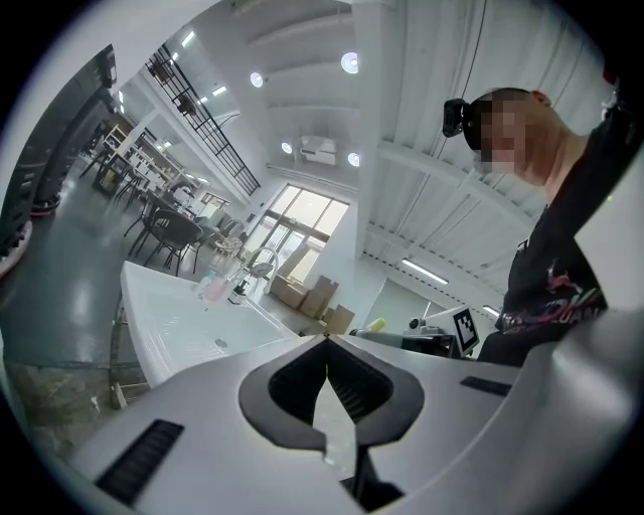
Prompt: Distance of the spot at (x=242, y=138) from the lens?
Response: 15.0 ft.

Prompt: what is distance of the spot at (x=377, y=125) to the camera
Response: 3.7 ft.

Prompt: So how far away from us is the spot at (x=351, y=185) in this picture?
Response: 17.0 ft.

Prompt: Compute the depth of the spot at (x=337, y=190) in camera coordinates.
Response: 18.3 ft.

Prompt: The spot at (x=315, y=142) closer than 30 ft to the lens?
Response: Yes.

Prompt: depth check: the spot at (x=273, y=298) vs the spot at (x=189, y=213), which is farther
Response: The spot at (x=273, y=298).

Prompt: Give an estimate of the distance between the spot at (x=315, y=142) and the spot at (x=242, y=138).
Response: 9.6 ft.

